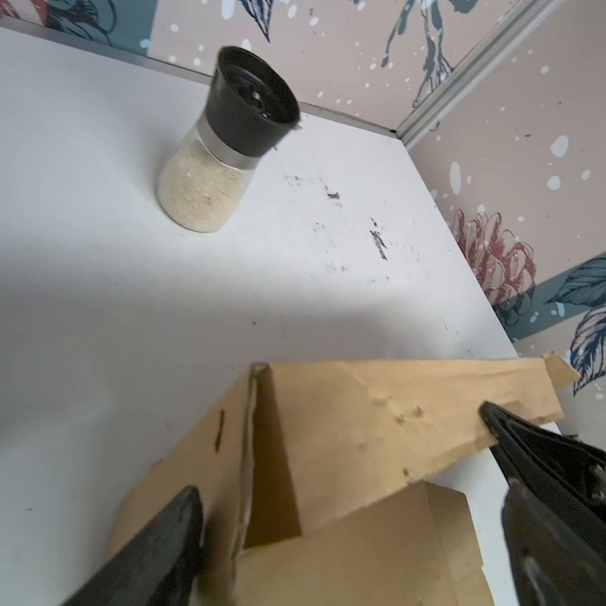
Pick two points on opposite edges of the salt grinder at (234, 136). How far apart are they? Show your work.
Real size ≈ 13.7 cm
Edge pixels: (190, 230), (269, 65)
Apparent size = √((269 − 190)² + (230 − 65)²) = 183 px
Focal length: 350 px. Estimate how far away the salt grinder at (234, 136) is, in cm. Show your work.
Depth = focal length × real size / apparent size = 350 × 13.7 / 183 = 26.2 cm
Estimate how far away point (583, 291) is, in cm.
67.7
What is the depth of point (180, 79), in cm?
37.7
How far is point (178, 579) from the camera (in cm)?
8.1
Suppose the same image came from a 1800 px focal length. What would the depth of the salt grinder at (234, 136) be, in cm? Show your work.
Depth = focal length × real size / apparent size = 1800 × 13.7 / 183 = 134.8 cm
